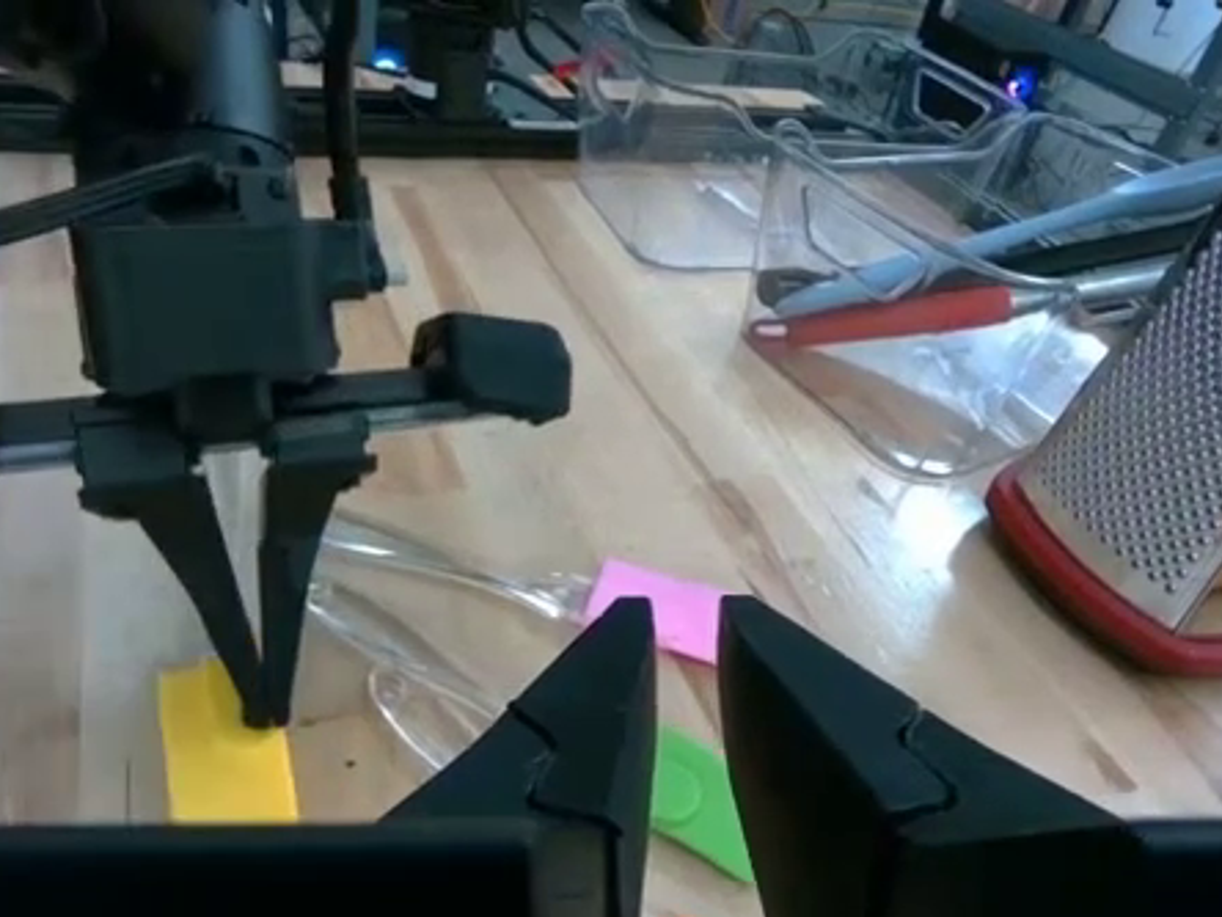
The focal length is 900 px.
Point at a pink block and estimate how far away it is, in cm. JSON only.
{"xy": [683, 601], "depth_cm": 32.1}
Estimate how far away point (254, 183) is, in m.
0.22
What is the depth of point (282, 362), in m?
0.21
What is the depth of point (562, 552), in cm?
33.8
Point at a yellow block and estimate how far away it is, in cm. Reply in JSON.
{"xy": [229, 772], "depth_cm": 24.4}
